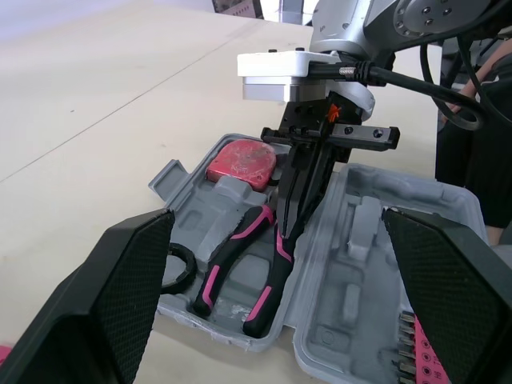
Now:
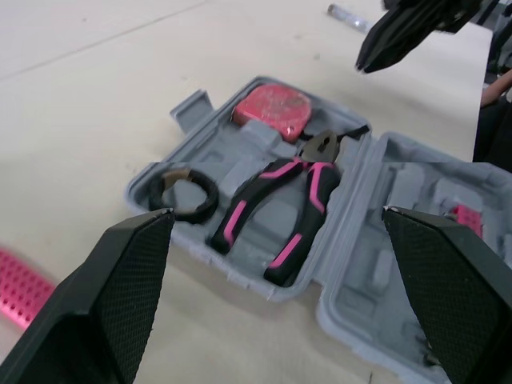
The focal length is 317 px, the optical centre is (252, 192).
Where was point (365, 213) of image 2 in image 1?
[327, 253]
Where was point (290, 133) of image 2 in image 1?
[258, 182]
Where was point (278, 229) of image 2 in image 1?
[253, 283]
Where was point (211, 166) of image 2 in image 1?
[188, 234]
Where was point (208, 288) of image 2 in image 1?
[195, 349]
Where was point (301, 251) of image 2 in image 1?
[273, 301]
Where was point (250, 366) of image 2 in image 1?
out of view
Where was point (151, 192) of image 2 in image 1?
hidden
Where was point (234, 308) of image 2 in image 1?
[220, 364]
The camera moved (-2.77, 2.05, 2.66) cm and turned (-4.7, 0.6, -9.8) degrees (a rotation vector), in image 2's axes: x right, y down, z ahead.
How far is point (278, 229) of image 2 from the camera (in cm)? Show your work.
In image 1: (253, 283)
Lens distortion: small
Without the rotation = (253, 283) rotated by (4.7, -0.6, 9.8) degrees = (237, 254)
Parallax in x = 237 - 278 = -41 px
Pixels from centre = 237 - 252 = -15 px
Depth = (focal length * move right - pixels from centre * move ahead) / parallax = (317 * (-2.77) - (-15) * 2.66) / (-41) = (-878.09 - (-39.9)) / (-41) = -838.19 / (-41) = 20.4 cm
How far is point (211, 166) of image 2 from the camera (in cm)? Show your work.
In image 1: (188, 234)
Lens distortion: small
Without the rotation = (188, 234) rotated by (4.7, -0.6, 9.8) degrees = (181, 196)
Parallax in x = 181 - 211 = -30 px
Pixels from centre = 181 - 252 = -71 px
Depth = (focal length * move right - pixels from centre * move ahead) / parallax = (317 * (-2.77) - (-71) * 2.66) / (-30) = (-878.09 - (-188.86)) / (-30) = -689.23 / (-30) = 23.0 cm
